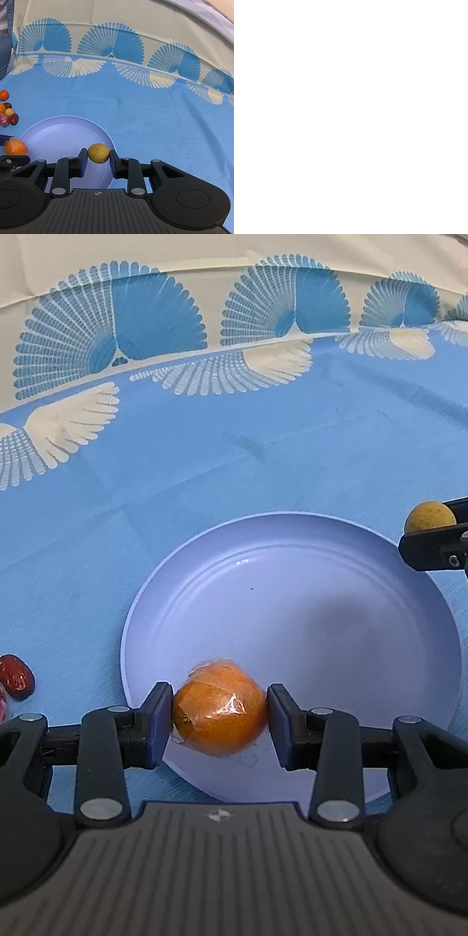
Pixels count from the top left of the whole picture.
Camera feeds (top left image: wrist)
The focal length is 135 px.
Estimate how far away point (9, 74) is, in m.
0.480
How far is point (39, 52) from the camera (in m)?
0.516
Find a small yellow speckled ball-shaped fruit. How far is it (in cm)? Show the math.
Pixel: (98, 153)
Endpoints: (98, 163), (99, 143)
Size in pixels = √((99 - 98)² + (163 - 143)²) = 20 px
Physical size ≈ 2.2 cm
Distance = focal length · physical size / size in pixels = 135 · 2.2 / 20 = 14.8 cm
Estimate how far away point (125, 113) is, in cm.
34.5
